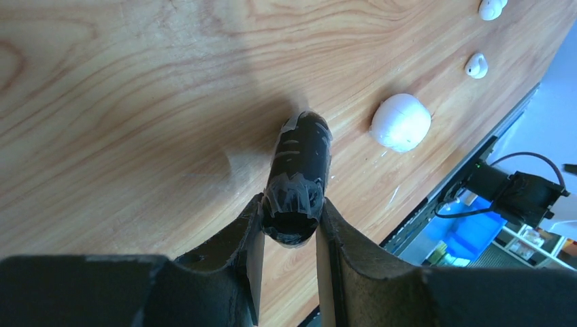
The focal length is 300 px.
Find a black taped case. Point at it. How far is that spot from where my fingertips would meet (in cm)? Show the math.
Where the fingertips would meet: at (291, 200), depth ≈ 14.9 cm
Black taped case: at (300, 153), depth ≈ 12.1 cm
Forward = object depth − fingertip depth = 12.1 − 14.9 = -2.8 cm
Right of the fingertips ≈ 0.4 cm
Down from the fingertips ≈ -2.3 cm
Straight-line distance = √(forward² + right² + down²) = √((-2.8)² + 0.4² + (-2.3)²) = 3.6 cm
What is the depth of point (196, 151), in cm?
12.6
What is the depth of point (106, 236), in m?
0.118
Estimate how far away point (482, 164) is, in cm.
58.1
